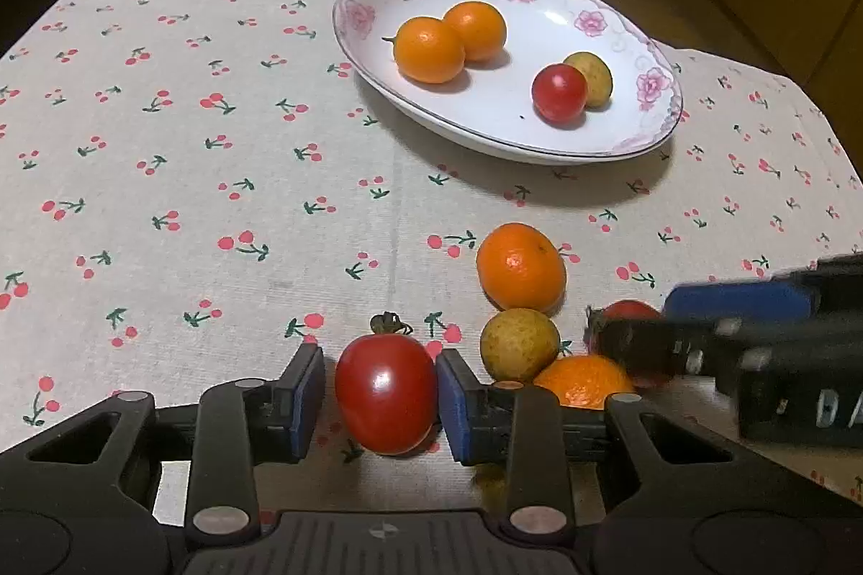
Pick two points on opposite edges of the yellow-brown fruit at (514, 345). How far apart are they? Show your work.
Real span ≈ 2.7 cm
Endpoints: (479, 345), (560, 345)
Span in the image = 560 - 479 = 81 px
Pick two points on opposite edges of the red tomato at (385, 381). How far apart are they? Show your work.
Real span ≈ 3.4 cm
Endpoints: (385, 332), (385, 455)
Span in the image = 455 - 332 = 123 px
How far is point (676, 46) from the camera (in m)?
0.91
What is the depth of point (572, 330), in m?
0.19
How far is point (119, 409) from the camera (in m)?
0.09
